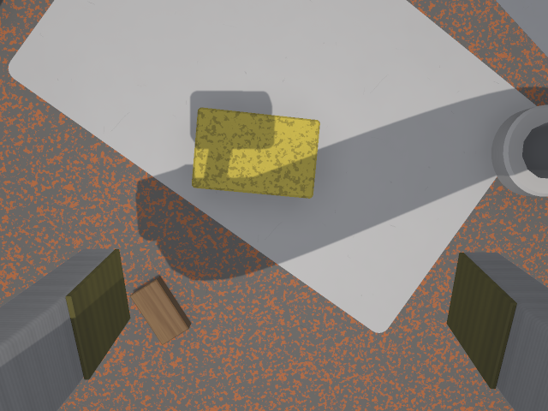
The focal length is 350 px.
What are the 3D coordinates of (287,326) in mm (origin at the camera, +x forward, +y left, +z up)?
(357, -13, -122)

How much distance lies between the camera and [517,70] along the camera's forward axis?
1.183ft

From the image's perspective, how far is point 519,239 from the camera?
1.213ft

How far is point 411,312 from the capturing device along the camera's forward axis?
0.365 meters

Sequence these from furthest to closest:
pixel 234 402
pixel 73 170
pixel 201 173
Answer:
pixel 234 402, pixel 73 170, pixel 201 173

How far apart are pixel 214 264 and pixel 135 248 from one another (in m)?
0.077

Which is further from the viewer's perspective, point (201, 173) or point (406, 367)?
point (406, 367)

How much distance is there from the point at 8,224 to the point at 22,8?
0.660ft

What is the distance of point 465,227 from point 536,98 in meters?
0.152

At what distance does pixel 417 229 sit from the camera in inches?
14.20

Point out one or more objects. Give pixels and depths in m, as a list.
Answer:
- sponge (255, 153): 0.316 m
- block (161, 310): 0.332 m

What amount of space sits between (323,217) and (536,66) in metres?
0.268

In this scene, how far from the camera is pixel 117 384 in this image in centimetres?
34.8

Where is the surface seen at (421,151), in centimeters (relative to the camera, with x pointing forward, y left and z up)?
(35.7, -14.9, 5.4)

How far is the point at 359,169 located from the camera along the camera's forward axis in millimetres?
354

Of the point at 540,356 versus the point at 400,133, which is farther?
the point at 400,133

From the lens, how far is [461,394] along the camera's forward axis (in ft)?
1.226

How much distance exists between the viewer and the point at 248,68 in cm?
34.1
